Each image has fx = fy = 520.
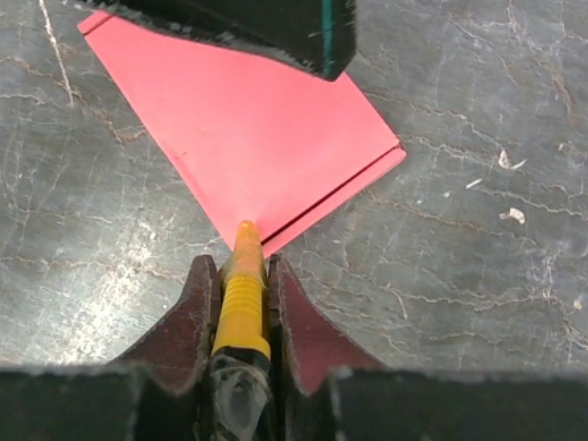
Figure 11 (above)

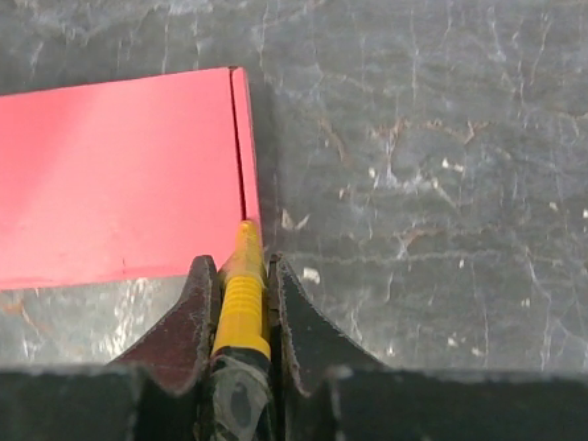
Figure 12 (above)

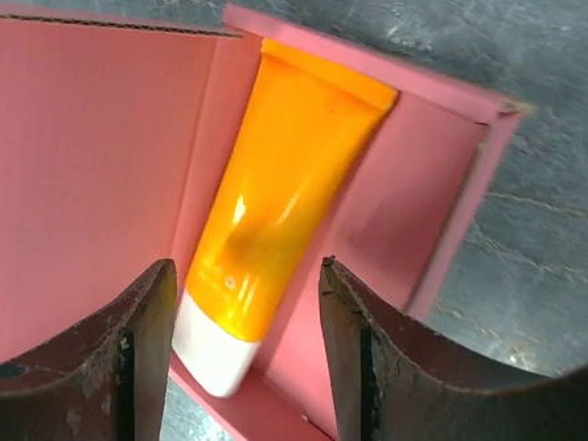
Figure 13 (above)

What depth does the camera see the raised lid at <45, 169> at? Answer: 11.9 cm or so.
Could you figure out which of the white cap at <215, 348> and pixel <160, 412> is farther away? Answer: the white cap at <215, 348>
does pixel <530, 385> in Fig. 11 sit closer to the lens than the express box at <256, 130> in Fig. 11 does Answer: yes
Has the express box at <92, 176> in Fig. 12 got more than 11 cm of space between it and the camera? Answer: yes
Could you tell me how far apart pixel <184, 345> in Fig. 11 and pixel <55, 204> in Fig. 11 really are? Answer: Roughly 17.6 cm in a straight line.
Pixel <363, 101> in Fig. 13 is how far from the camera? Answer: 13.7 cm from the camera.
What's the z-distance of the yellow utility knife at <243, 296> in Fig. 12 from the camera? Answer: The camera is 10.9 cm from the yellow utility knife at <243, 296> in Fig. 12.
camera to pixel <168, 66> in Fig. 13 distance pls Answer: Somewhere near 12.7 cm.
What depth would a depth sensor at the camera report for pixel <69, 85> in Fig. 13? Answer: About 11.2 cm.
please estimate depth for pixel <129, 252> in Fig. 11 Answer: Depth: 23.1 cm.
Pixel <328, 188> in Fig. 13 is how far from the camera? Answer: The depth is 14.9 cm.
